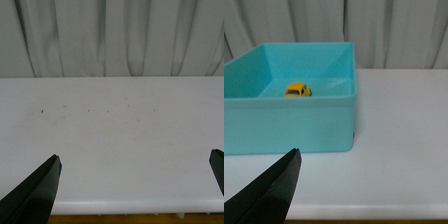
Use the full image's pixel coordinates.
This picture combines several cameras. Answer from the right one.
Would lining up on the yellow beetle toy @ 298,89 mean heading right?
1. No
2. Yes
1
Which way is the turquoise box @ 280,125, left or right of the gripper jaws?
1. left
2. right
1
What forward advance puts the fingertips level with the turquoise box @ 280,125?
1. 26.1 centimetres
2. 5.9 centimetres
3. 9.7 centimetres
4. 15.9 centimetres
4
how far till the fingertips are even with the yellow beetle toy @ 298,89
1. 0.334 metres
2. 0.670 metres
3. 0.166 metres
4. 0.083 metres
1
